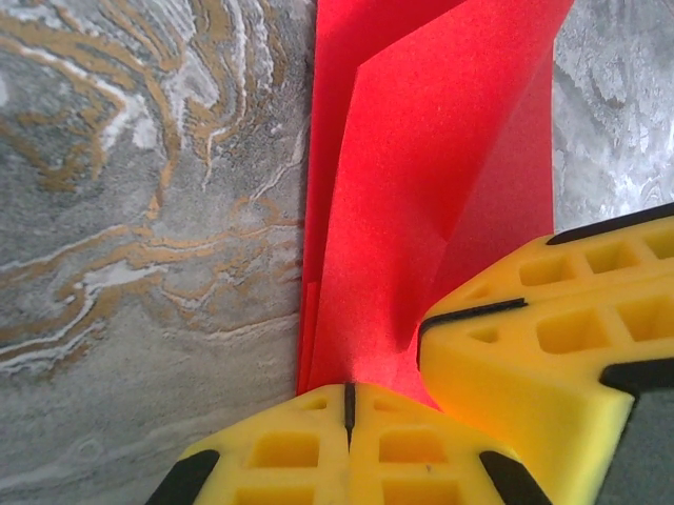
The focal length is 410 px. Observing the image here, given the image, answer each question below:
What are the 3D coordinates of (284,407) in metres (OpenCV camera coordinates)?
(-0.011, 0.029, 0.078)

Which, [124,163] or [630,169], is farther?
[630,169]

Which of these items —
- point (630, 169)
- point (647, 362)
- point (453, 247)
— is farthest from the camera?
point (630, 169)

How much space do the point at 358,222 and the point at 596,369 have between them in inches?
1.97

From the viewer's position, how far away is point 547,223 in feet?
0.460

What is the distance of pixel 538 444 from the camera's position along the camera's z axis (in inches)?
2.63

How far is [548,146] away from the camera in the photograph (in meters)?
0.135

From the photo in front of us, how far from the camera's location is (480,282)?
0.303 feet

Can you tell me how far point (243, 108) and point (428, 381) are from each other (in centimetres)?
6.6

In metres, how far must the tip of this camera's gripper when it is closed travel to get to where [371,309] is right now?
0.023

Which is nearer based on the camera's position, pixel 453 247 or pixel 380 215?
pixel 380 215

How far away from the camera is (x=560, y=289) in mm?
79

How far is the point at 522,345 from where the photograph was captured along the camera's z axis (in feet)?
0.233

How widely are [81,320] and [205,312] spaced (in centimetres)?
1.9

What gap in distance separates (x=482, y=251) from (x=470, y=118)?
39mm

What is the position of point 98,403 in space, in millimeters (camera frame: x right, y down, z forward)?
(-38, 23, 63)

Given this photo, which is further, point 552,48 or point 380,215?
point 552,48

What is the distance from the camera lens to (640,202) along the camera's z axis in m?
0.210

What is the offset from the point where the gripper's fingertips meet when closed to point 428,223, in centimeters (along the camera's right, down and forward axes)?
(2.0, -4.2, 0.8)

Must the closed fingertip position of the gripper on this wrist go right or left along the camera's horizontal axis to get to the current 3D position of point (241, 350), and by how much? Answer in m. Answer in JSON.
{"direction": "left", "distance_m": 0.020}

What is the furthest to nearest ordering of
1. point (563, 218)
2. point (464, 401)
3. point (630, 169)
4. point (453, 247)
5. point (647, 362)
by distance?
point (630, 169) > point (563, 218) > point (453, 247) > point (464, 401) > point (647, 362)

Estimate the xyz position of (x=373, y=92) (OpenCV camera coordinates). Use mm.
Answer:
(6, -33, 85)

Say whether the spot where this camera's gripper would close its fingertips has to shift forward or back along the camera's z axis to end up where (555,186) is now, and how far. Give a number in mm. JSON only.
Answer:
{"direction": "forward", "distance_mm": 56}

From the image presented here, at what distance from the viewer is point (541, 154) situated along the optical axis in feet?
0.436

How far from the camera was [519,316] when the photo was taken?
0.254 feet
